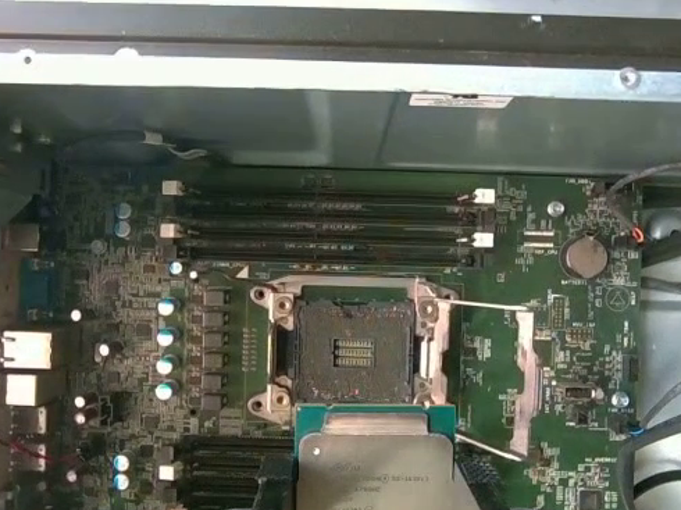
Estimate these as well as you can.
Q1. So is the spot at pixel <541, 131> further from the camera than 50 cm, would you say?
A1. No

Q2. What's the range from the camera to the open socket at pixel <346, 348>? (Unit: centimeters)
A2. Roughly 27.4 cm

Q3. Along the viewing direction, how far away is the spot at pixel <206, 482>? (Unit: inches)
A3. Roughly 10.7 in

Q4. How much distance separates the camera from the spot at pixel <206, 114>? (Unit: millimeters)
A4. Roughly 202 mm

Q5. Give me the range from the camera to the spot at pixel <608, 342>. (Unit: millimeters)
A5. Roughly 276 mm

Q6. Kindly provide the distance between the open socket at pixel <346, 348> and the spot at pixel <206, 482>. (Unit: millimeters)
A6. Roughly 97 mm

